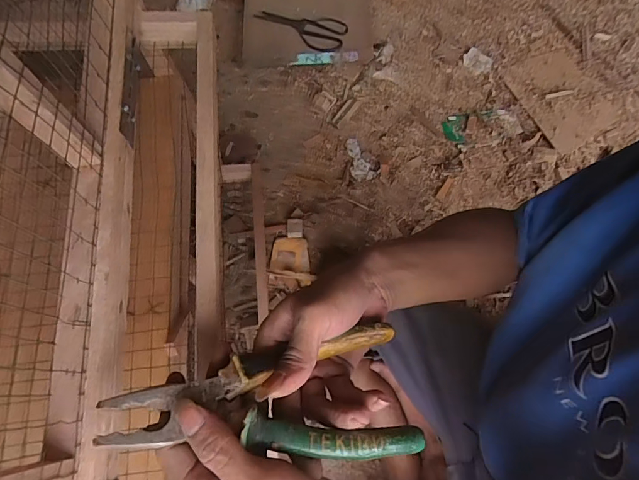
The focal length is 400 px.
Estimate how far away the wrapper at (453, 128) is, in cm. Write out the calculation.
Opposite edges: (456, 114), (456, 144)
True span across the line of sight ≈ 6.2 cm
Span in the image = 144 − 114 = 30 px
Depth = focal length × true span / span in the image = 400 × 6.2 / 30 = 82.7 cm
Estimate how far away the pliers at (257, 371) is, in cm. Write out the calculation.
Opposite edges: (93, 439), (424, 448)
True span across the line of sight ≈ 20.5 cm
Span in the image = √((424 − 93)² + (448 − 439)²) = 331 px
Depth = focal length × true span / span in the image = 400 × 20.5 / 331 = 24.8 cm
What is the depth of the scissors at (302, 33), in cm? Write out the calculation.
Opposite edges: (254, 17), (348, 28)
True span across the line of sight ≈ 20.6 cm
Span in the image = √((348 − 254)² + (28 − 17)²) = 95 px
Depth = focal length × true span / span in the image = 400 × 20.6 / 95 = 86.7 cm
